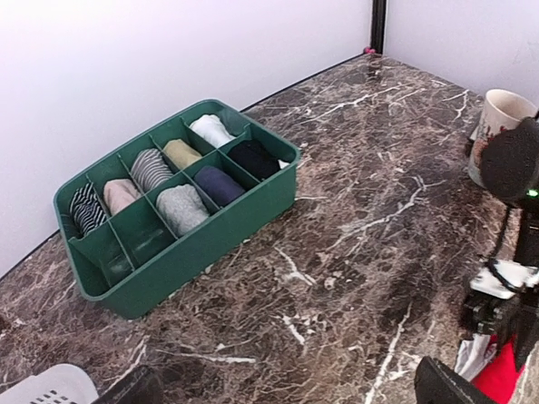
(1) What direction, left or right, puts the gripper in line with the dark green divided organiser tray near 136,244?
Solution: left
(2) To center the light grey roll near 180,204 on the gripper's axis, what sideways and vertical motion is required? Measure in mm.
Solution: 130 mm to the left, 47 mm down
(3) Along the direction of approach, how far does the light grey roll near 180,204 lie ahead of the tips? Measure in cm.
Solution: about 28.2 cm
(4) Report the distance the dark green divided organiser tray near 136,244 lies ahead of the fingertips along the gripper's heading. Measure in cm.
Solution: about 28.4 cm
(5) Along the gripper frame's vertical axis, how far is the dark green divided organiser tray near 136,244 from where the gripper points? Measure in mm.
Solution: 105 mm down
